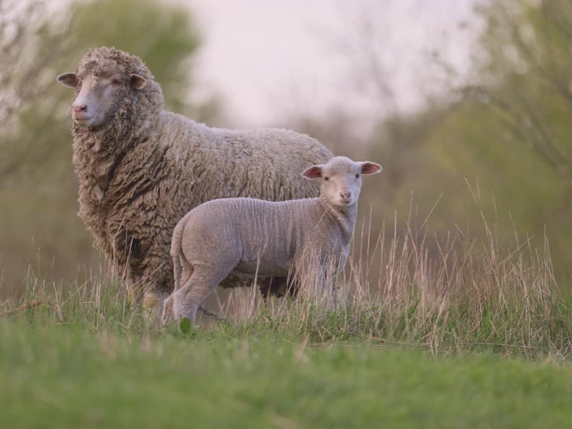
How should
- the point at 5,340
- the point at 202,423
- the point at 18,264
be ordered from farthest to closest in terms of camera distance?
the point at 18,264, the point at 5,340, the point at 202,423

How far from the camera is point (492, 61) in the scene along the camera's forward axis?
3416cm

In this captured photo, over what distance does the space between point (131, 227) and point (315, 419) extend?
24.2ft

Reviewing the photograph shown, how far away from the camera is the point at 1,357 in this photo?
7.26 meters

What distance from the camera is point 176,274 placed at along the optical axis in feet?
41.0

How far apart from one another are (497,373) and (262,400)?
2.45 m

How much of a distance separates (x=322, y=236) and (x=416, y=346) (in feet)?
5.72

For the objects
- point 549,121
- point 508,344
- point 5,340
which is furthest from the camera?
point 549,121

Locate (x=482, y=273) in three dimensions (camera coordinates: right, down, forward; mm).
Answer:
(1548, 467, 13080)

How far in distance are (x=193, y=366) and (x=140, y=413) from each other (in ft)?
5.24

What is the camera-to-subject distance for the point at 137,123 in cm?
1446

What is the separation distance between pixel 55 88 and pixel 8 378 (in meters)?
22.1

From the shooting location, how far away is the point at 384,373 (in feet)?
27.8

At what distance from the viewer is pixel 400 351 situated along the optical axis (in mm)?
9852

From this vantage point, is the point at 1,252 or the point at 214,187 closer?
the point at 214,187

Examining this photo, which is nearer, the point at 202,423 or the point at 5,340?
the point at 202,423

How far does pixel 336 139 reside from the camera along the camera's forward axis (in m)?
51.3

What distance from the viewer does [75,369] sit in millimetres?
7104

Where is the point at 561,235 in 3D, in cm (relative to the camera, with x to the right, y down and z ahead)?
(580, 43, 3491)

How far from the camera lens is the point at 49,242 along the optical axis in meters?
41.7

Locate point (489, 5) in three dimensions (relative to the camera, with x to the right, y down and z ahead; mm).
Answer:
(3821, -3933, 31160)

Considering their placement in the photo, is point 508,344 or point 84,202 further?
point 84,202

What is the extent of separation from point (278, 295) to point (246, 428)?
9.57 meters
